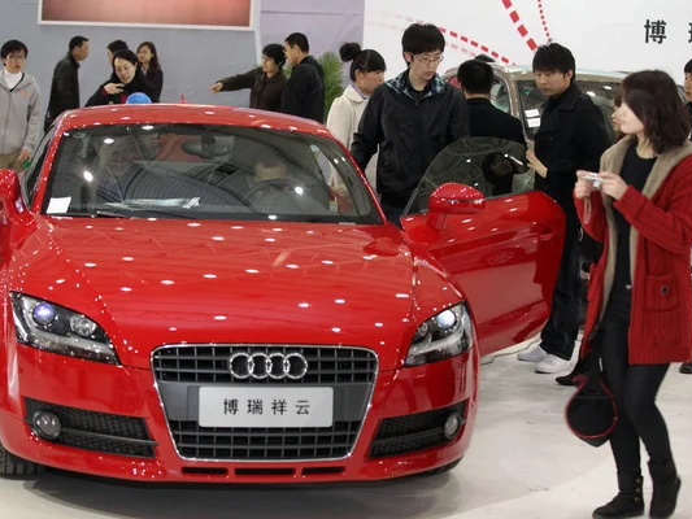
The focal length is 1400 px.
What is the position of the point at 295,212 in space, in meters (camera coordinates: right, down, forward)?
(-0.19, -0.17, 5.16)

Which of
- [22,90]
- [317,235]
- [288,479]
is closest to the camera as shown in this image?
[288,479]

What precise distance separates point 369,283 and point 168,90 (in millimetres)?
11282

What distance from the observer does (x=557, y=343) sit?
270 inches

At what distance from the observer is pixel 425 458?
14.1 feet

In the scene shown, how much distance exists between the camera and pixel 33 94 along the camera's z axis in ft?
35.2

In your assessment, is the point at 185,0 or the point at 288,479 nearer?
the point at 288,479

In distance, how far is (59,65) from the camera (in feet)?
40.3

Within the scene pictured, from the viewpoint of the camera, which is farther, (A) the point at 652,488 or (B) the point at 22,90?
(B) the point at 22,90

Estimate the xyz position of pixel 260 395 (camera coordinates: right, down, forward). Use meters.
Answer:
(-0.25, 0.39, 4.01)

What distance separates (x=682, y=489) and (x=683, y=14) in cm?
835

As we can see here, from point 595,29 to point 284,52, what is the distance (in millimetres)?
2926

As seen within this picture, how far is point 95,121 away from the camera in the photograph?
217 inches

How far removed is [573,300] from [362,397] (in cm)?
285

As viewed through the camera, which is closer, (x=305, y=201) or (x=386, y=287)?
(x=386, y=287)

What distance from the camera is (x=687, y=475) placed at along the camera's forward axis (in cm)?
513

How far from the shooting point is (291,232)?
4896 millimetres

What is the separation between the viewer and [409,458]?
4256 mm

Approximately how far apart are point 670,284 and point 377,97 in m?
2.89

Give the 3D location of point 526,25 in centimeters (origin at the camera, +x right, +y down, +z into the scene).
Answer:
(170, -220, 1312)

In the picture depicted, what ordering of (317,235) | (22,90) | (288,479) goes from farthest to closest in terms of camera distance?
(22,90)
(317,235)
(288,479)

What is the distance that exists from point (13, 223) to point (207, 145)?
84 cm

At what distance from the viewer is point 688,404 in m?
6.36
